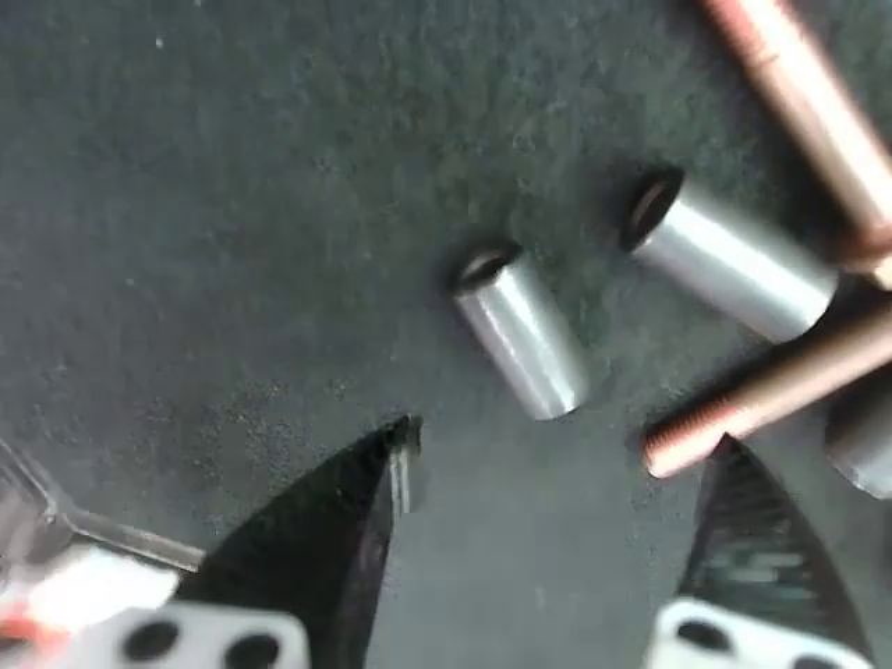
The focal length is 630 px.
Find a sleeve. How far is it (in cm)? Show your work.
Location: (520, 329)
Edge pixels: (475, 252), (570, 410)
Size in the image = √((570 − 475)² + (410 − 252)²) = 184 px
Real size ≈ 4.2 cm
Depth = focal length × real size / size in the image = 630 × 4.2 / 184 = 14.4 cm
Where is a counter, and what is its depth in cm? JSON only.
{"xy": [209, 209], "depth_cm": 14.2}
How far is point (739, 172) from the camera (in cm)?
12.5
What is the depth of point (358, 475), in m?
0.108
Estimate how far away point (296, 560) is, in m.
0.088
